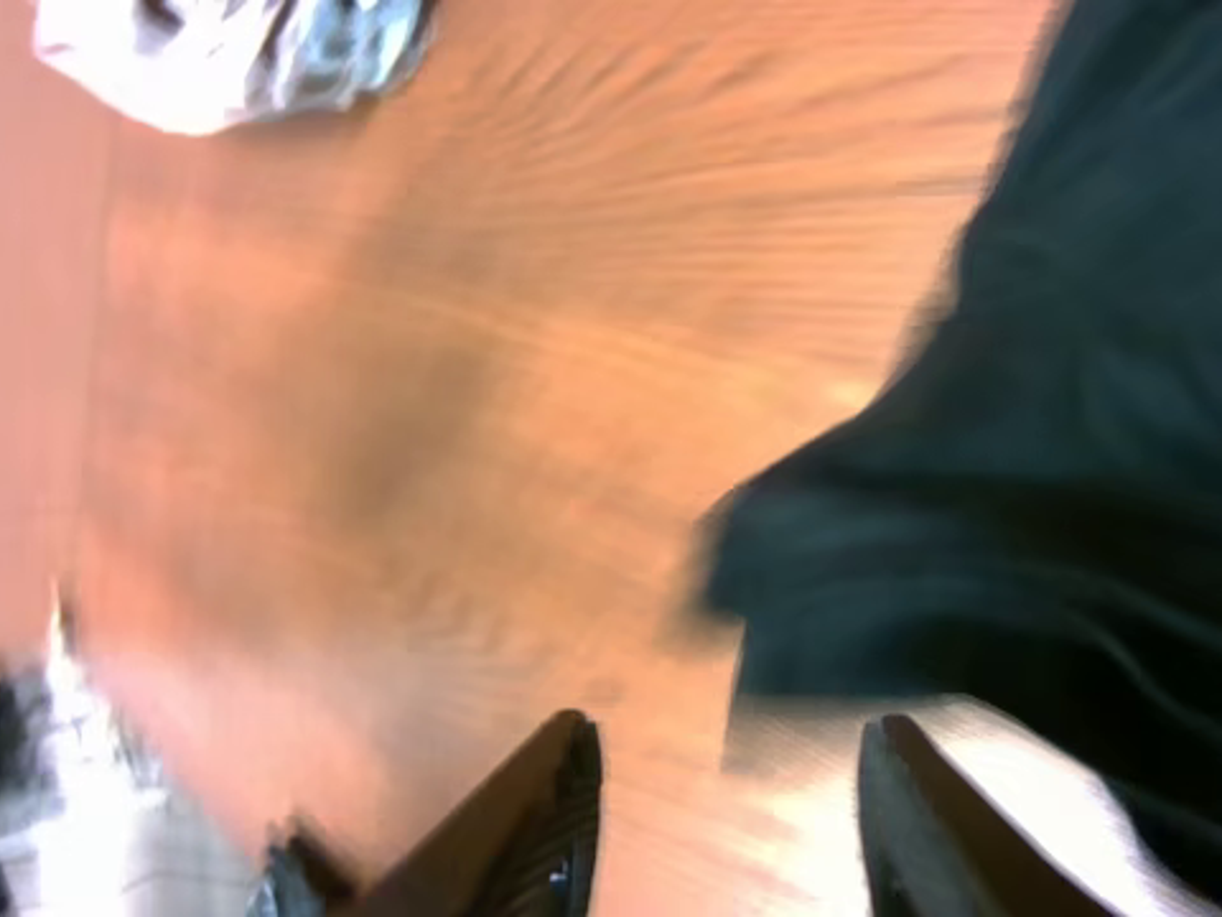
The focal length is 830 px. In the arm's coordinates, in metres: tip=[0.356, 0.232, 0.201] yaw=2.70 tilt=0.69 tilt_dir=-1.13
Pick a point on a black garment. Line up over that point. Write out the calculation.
Black garment: pixel (1167, 526)
Going straight down, the gripper lands at: (1071, 558)
Error right in the picture ≈ 0.028 m
Error up in the picture ≈ 0.012 m
Picture right, in the arm's axes = (cos(yaw), sin(yaw)) = (cos(2.70), sin(2.70)) = (-0.904, 0.427)
Picture up, in the arm's axes = (-sin(yaw), cos(yaw)) = (-0.427, -0.904)
Move = error right × picture right + error up × picture up = 0.028 × (-0.904, 0.427) + 0.012 × (-0.427, -0.904) = (-0.030, 0.001) m
Target = tip + move = (0.356, 0.232) + (-0.030, 0.001) = (0.326, 0.233) m
Distance to move = √((-0.030)² + 0.001²) = 0.030 m
Lined up before the move (within 0.02 m)? 0.030 ≥ 0.02, so no
